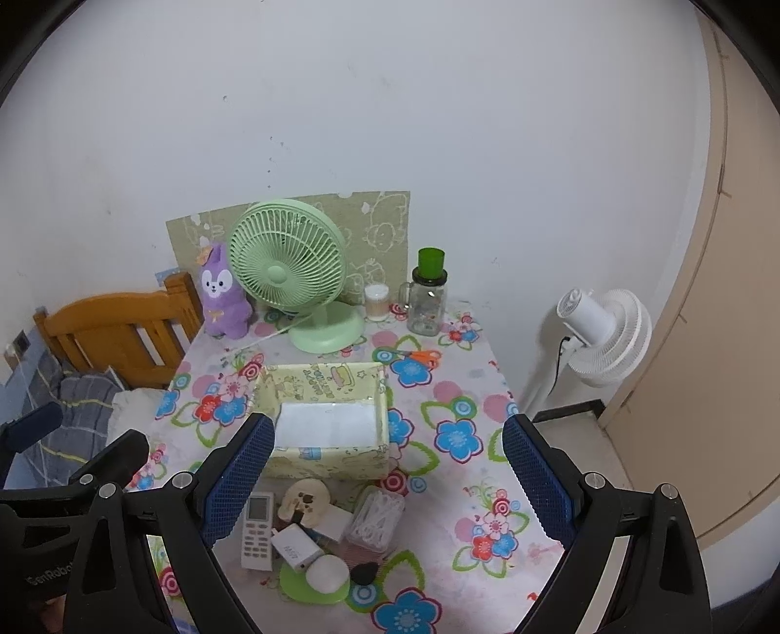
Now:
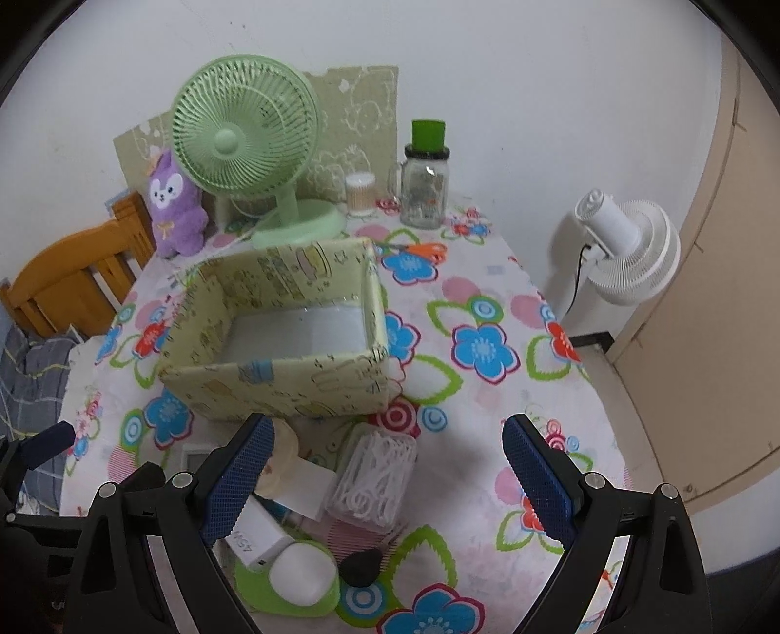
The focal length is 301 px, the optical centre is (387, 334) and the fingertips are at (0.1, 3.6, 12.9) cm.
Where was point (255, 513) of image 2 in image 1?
[301, 535]
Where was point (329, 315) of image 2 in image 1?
[351, 410]
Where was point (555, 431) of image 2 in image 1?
[502, 496]
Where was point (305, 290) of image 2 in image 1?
[335, 393]
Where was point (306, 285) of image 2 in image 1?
[336, 389]
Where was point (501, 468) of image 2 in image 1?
[460, 518]
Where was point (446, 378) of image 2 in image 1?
[428, 458]
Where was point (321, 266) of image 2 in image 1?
[348, 378]
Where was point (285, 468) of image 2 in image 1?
[321, 510]
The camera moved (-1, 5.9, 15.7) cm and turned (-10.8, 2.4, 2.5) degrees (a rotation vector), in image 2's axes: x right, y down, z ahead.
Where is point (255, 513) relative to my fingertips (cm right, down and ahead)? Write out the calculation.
Match in image 1: (301, 535)
Lens distortion: too large to triangulate
Depth by eye ≈ 19.1 cm
Right of the camera ≈ -10.5 cm
Down from the camera ≈ 14.2 cm
From the fingertips = (right, down, depth) − fingertips = (-10.5, 14.2, 19.1) − (0.1, 3.6, 12.9) = (-10.6, 10.6, 6.2) cm
Between the fingers? no
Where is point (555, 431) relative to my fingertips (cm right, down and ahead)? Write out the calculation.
Match in image 1: (502, 496)
Lens distortion: large, but it mostly cancels out here
With the camera's turn undone = (502, 496) rotated by (10.8, -2.4, -2.5) degrees = (485, 423)
Disparity in x = 485 − 555 = -70 px
Pixels from centre = 485 − 387 = 98 px
Depth = (focal length × move right − pixels from centre × move ahead) / disparity = (301 × (-1) − 98 × 15.7) / (-70) = (-301 − 1538.6) / (-70) = -1839.6 / (-70) = 26.3 cm
Right of the camera ≈ 17.2 cm
Down from the camera ≈ 10.0 cm
From the fingertips = (right, down, depth) − fingertips = (17.2, 10.0, 26.3) − (0.1, 3.6, 12.9) = (17.1, 6.4, 13.4) cm
Between the fingers? no
